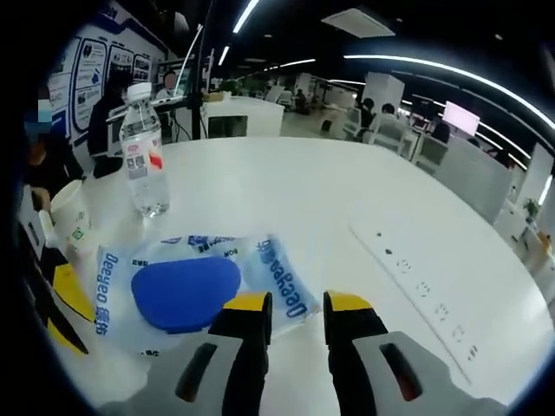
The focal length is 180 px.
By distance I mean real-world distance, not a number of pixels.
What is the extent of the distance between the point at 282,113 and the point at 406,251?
190.1cm

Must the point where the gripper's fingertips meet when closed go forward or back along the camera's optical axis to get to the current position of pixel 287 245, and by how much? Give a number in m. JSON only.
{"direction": "forward", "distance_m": 0.087}

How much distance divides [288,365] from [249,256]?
0.360 ft

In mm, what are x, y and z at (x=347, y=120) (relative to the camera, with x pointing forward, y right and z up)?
(3145, 1011, 1760)

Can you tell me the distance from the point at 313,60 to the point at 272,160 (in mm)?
5462

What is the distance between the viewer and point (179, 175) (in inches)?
12.08

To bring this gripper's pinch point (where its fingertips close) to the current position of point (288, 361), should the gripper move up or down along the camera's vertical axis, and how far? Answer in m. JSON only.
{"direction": "down", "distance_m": 0.063}

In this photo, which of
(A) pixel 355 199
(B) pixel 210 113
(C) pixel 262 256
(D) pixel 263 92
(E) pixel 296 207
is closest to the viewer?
(C) pixel 262 256

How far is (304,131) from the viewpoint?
12.383ft

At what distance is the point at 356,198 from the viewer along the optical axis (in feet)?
1.084

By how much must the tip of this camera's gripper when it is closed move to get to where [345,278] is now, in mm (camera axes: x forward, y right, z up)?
(59, 44, -17)

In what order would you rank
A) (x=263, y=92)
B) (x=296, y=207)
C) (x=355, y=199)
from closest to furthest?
(x=296, y=207) → (x=355, y=199) → (x=263, y=92)

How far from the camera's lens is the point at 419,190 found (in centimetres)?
44.0

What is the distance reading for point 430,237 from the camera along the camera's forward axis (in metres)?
0.271

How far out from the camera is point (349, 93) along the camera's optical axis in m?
4.077

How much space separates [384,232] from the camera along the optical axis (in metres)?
0.262

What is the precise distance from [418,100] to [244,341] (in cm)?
389.8

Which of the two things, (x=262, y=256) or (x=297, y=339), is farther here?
(x=262, y=256)

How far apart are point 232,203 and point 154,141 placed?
0.476ft

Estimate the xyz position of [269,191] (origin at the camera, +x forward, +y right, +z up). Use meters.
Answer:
(0.302, -0.042, 0.033)

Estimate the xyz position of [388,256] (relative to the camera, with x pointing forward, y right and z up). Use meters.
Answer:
(0.220, 0.126, -0.060)

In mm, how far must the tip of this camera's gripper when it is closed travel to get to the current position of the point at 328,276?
66

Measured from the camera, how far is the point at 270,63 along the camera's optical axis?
4.042 m

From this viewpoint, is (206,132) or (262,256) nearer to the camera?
(262,256)

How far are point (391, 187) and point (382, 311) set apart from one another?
33.4cm

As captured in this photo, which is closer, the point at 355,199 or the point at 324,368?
the point at 324,368

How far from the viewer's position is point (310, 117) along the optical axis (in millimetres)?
4528
